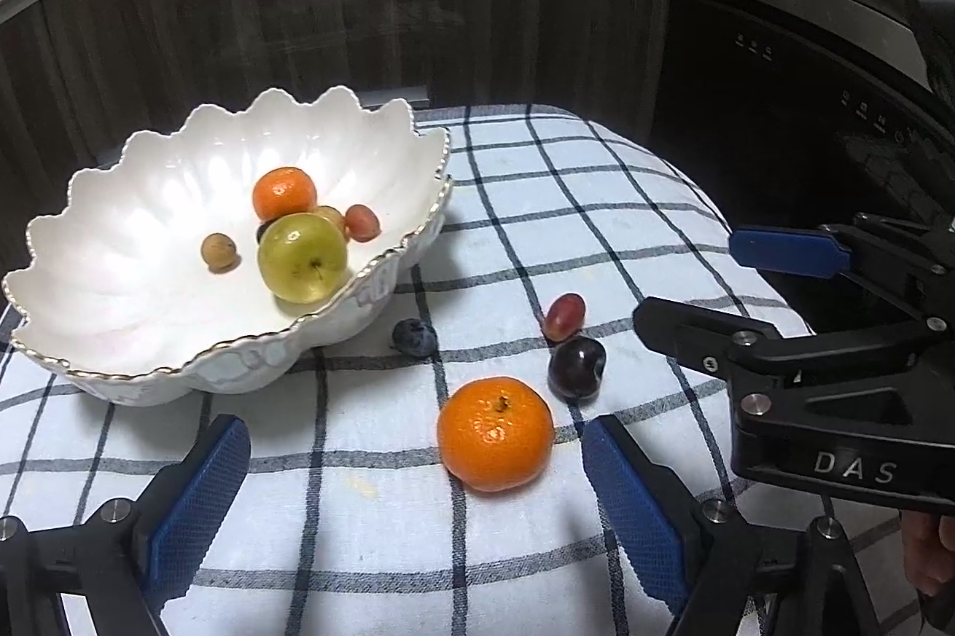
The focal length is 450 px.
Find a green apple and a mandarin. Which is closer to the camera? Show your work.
Green apple: pixel (302, 258), depth ≈ 21.5 cm
Mandarin: pixel (284, 192), depth ≈ 27.1 cm
Compare the depths: 21.5 < 27.1
Answer: green apple
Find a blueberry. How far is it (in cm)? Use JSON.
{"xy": [415, 338], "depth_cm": 21.3}
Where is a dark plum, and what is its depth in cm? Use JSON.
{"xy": [576, 367], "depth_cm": 18.4}
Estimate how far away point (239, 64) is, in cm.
56.1
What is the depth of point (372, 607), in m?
0.134
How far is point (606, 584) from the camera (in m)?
0.131
